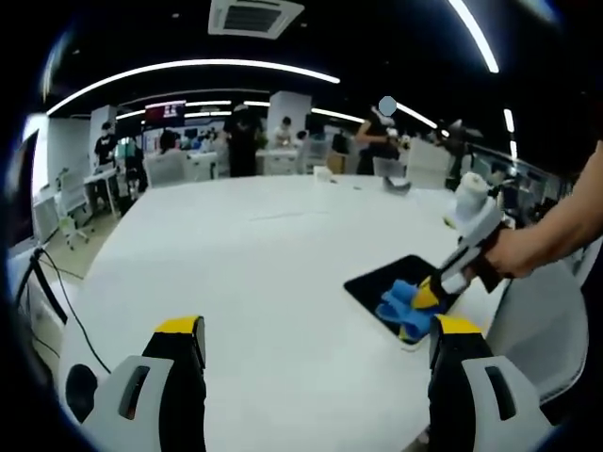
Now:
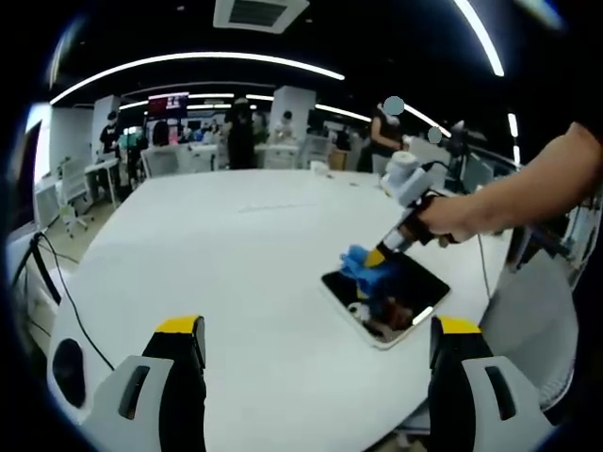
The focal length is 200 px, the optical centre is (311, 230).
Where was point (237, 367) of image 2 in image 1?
[269, 383]
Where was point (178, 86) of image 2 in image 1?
[174, 94]
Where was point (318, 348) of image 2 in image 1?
[348, 356]
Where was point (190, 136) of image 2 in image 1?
[188, 144]
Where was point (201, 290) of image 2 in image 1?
[219, 305]
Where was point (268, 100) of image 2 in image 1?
[264, 106]
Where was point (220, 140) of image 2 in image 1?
[220, 148]
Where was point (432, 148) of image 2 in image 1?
[432, 148]
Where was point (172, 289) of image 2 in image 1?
[189, 305]
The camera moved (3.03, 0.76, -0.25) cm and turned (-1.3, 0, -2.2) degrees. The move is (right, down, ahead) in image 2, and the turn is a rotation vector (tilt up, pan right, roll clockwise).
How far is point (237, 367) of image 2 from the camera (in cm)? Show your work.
Same point in image 1: (269, 383)
Lens distortion: too large to triangulate
Depth ≈ 17.3 cm
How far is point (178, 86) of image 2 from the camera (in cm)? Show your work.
Same point in image 1: (174, 94)
Lens distortion: too large to triangulate
Depth ≈ 300.7 cm
